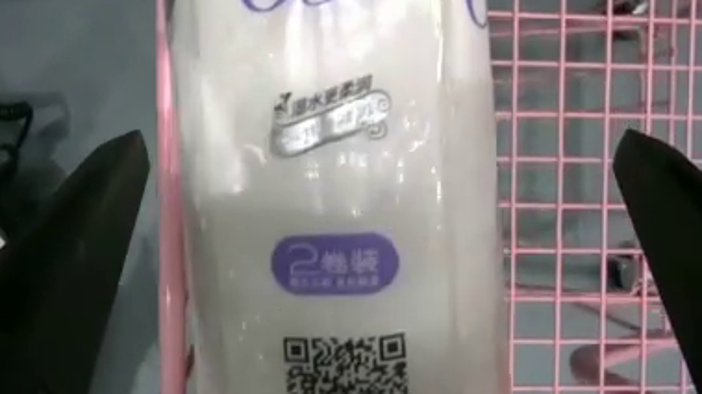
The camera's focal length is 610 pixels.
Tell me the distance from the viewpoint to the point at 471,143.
Its depth is about 13.5 cm.
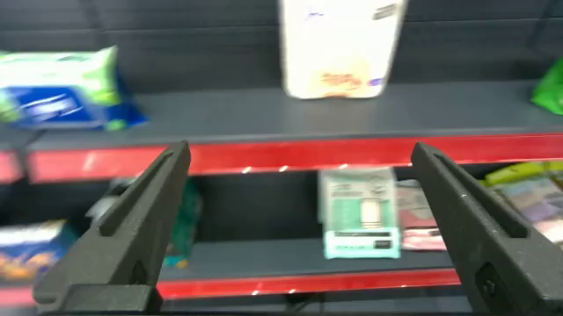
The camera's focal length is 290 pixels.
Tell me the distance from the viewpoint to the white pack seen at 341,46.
Its depth is about 39.6 cm.
